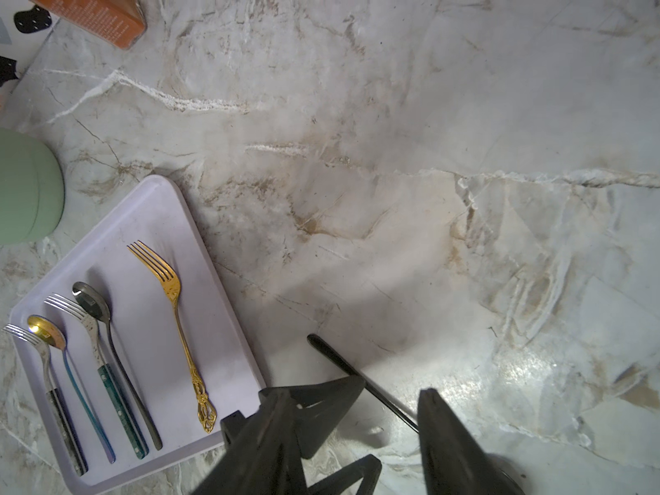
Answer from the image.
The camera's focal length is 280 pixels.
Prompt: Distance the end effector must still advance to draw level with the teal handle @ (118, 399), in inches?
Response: 6.3 in

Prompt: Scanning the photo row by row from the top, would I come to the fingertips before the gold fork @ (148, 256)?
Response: no

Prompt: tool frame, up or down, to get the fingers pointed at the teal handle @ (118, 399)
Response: down

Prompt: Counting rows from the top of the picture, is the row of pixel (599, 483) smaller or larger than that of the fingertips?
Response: larger

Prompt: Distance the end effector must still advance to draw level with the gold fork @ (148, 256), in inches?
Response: 8.3 in

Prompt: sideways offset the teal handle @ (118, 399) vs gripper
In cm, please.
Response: 29.1 cm left

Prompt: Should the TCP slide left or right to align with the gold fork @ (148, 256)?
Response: left

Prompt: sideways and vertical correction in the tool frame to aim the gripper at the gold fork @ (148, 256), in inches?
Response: 9.3 in left, 2.5 in down

